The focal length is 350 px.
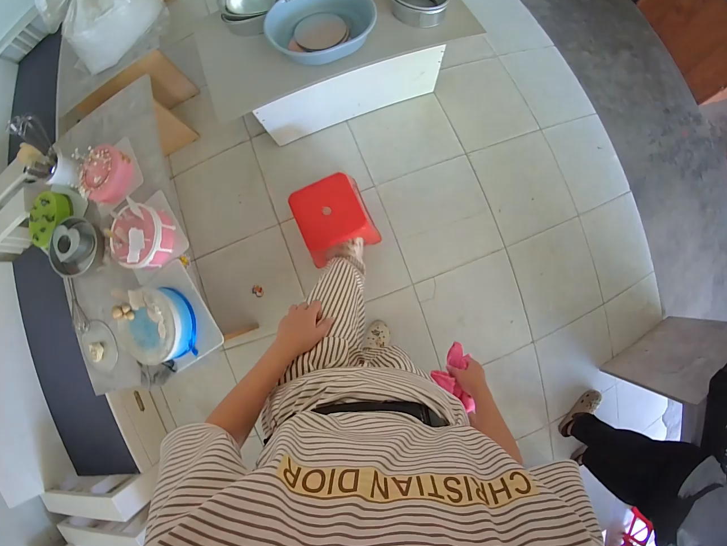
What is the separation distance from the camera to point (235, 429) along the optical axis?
39.4 cm

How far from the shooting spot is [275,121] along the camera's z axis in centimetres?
112.0

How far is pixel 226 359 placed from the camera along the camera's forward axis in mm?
1338

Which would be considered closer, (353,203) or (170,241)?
(170,241)

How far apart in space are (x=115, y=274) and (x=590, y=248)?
1.817 m

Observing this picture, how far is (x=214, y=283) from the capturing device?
133.5cm

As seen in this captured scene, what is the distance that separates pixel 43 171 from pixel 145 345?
722 mm

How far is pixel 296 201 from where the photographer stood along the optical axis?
108.9 centimetres

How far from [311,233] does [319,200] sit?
0.368 feet

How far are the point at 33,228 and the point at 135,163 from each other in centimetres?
47.2

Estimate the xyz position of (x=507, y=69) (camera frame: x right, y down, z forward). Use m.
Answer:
(0.687, -0.900, 1.282)

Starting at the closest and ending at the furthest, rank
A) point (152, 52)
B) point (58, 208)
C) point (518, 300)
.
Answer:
point (58, 208), point (152, 52), point (518, 300)

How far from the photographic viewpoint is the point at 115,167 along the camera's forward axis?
2.618 feet

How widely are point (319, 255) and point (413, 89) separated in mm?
755

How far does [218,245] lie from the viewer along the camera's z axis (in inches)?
52.71

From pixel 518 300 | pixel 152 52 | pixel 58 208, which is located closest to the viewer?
pixel 58 208

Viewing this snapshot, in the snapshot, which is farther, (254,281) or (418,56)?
(254,281)

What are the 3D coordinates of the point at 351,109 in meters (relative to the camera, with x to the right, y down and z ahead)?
(-0.031, -0.625, 1.234)

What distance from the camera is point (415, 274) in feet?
4.277

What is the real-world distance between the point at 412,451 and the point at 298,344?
0.925 feet

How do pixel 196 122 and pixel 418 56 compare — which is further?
pixel 196 122

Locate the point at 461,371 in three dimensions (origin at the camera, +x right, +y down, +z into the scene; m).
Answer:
(0.200, 0.197, 0.662)

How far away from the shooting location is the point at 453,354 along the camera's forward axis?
737mm
